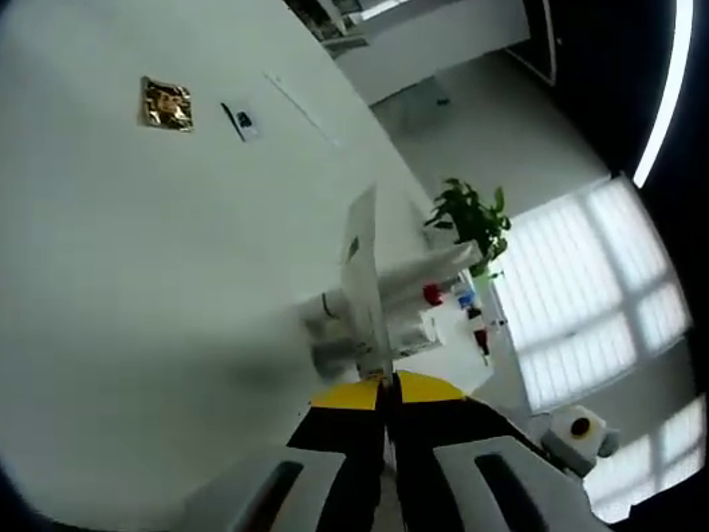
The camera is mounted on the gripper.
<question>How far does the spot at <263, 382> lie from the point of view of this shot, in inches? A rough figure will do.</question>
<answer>9</answer>
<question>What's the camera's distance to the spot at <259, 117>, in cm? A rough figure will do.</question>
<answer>34</answer>
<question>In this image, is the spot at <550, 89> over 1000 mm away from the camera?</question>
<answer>Yes</answer>
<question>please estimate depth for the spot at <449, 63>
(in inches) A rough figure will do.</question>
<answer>95</answer>
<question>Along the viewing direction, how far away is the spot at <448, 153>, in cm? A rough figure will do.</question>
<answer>282</answer>
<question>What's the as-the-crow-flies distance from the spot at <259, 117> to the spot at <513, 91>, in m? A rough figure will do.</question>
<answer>3.62</answer>
